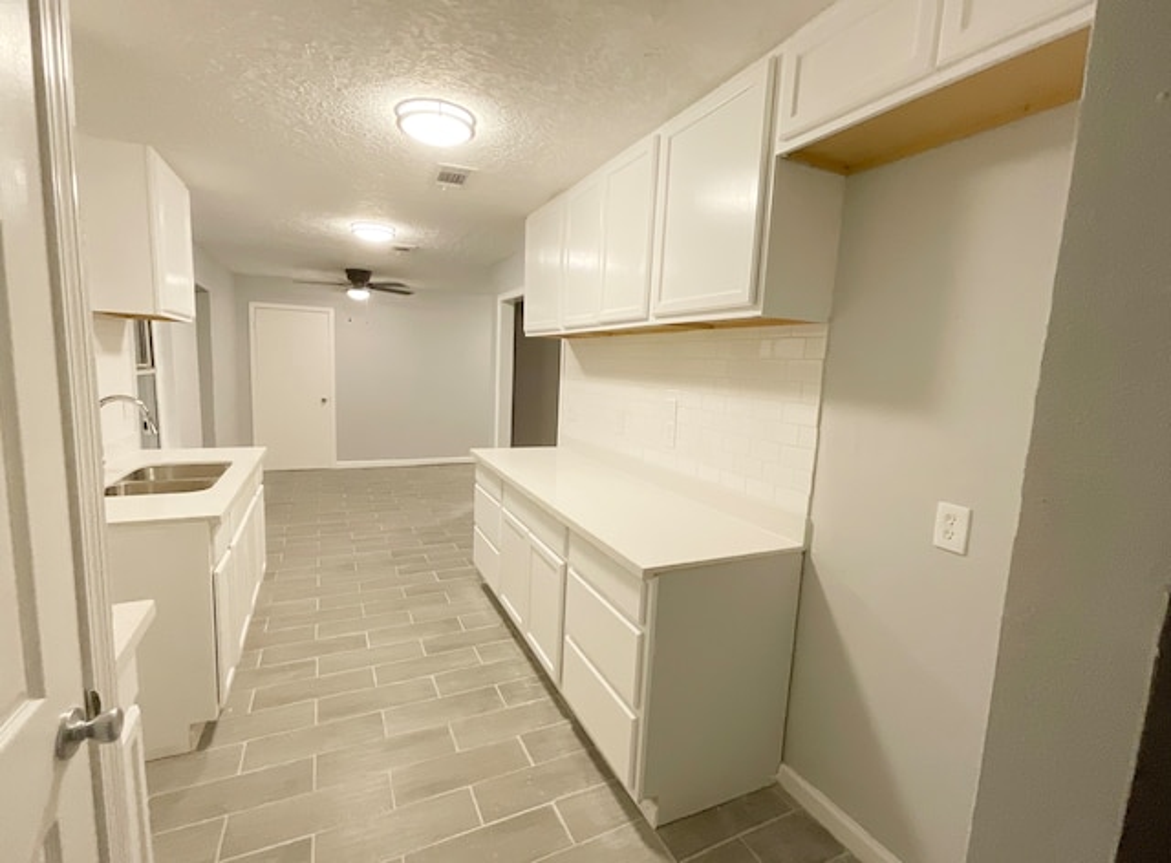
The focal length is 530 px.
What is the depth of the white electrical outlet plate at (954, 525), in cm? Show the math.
Endpoints: (955, 503), (949, 552)
Real size ≈ 12.7 cm
Apparent size = √((955 − 949)² + (552 − 503)²) = 49 px
Distance = focal length × real size / apparent size = 530 × 12.7 / 49 = 137.4 cm
